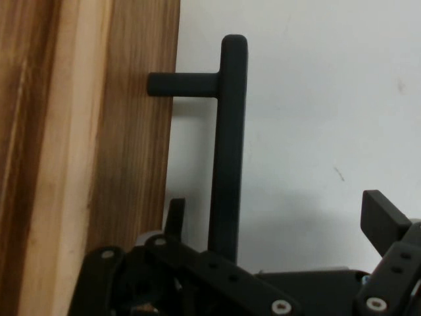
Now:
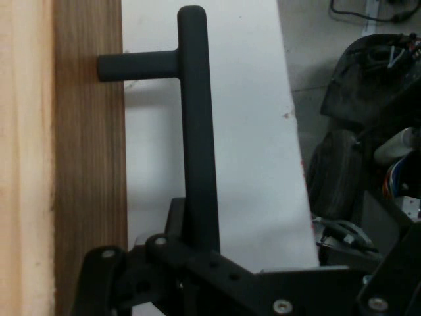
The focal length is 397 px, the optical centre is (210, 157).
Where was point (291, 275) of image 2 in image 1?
on the gripper
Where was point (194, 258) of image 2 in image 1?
on the gripper
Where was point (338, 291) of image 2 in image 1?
on the gripper
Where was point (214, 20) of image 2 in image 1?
out of view
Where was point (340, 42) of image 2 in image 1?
out of view
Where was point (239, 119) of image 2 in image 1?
out of view
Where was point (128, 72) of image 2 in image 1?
moved
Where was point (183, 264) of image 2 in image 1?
on the gripper
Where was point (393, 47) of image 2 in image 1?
out of view
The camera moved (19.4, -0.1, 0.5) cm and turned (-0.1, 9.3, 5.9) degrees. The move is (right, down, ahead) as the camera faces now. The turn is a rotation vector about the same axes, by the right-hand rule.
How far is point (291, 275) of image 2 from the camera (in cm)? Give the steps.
In image 1: it moves with the camera, so can't triangulate
Estimated depth ≈ 11.5 cm
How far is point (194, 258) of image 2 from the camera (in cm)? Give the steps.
In image 1: it moves with the camera, so can't triangulate
Estimated depth ≈ 11.8 cm
